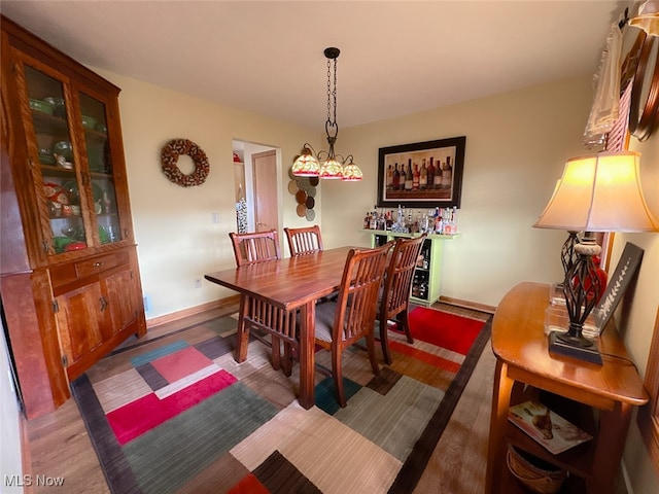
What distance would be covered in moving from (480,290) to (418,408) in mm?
1925

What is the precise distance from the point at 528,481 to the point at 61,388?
8.29 ft

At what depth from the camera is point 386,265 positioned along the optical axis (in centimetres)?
181

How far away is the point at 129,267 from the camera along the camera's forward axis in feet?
7.49

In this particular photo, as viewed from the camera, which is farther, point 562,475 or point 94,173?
point 94,173

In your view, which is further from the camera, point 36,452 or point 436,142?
point 436,142

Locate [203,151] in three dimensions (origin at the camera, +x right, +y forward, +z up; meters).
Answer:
(-1.36, 2.87, 1.03)

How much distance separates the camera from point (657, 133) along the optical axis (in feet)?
3.18

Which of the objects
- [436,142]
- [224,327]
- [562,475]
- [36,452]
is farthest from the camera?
[436,142]

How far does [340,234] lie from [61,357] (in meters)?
3.27

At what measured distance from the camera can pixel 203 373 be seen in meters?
1.94

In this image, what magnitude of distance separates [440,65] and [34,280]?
3103 millimetres

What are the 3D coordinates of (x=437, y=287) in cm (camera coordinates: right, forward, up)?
(130, 321, -49)

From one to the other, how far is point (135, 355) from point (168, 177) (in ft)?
5.43

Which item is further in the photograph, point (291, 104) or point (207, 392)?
point (291, 104)

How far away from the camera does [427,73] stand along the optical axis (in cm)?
227

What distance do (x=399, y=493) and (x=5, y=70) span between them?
9.13 feet

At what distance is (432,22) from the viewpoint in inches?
63.8

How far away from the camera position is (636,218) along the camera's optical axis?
79 centimetres

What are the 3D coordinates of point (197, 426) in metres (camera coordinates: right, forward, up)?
(-0.74, 1.48, -1.00)

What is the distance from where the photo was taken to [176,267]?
9.35ft

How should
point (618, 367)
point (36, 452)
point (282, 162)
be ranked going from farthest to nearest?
1. point (282, 162)
2. point (36, 452)
3. point (618, 367)

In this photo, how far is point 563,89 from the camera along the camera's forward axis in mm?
2389
